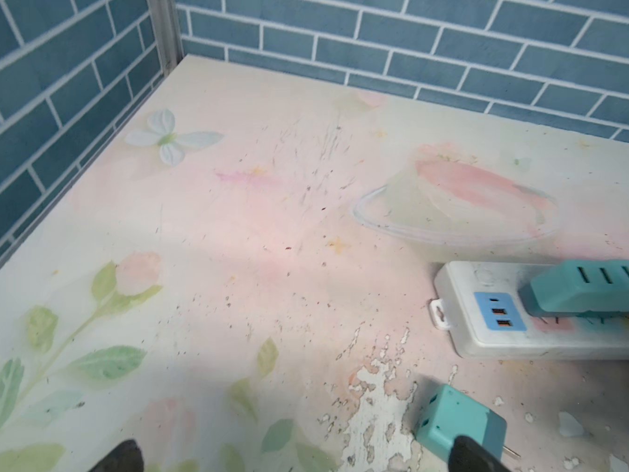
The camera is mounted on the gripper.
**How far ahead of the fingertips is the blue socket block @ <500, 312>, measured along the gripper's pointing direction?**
6.2 inches

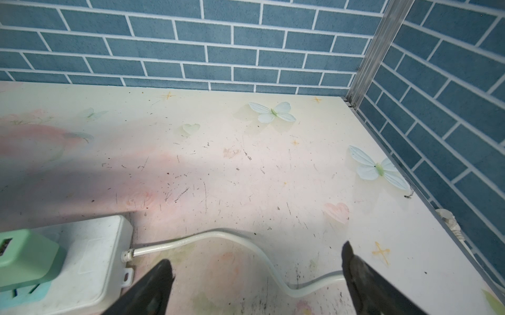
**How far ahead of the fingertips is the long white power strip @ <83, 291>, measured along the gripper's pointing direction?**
1.2 inches

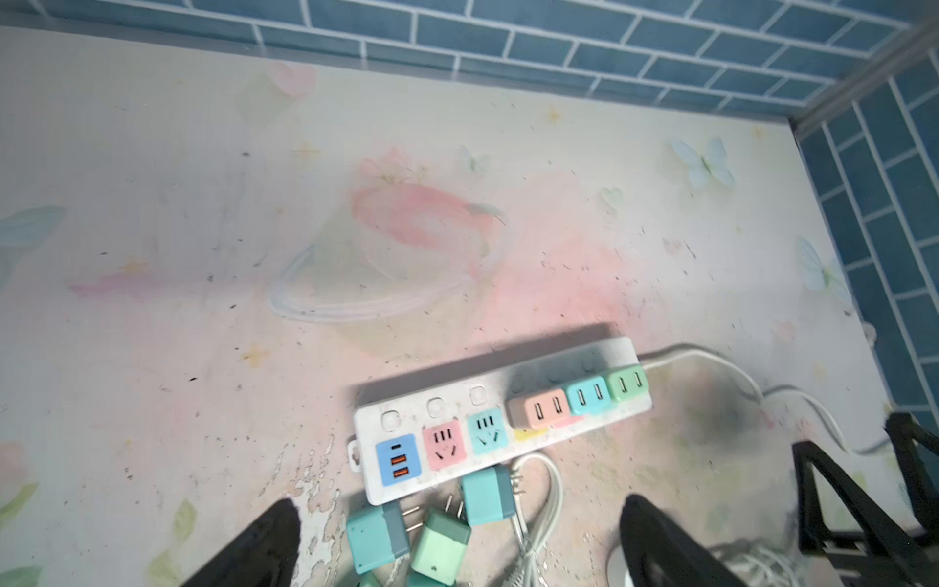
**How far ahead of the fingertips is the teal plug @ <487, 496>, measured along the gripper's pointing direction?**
5.6 inches

